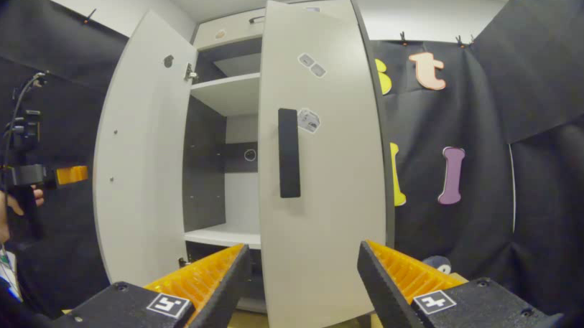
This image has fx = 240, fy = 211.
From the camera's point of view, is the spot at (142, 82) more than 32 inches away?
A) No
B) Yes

A

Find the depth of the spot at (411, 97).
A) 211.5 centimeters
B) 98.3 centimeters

B

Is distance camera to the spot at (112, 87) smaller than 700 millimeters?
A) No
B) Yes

B

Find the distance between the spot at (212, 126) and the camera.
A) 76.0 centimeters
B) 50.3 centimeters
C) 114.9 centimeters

A

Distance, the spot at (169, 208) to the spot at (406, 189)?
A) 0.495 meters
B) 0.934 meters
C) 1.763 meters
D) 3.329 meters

B

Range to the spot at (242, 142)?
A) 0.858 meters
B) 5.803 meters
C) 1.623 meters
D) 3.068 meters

A

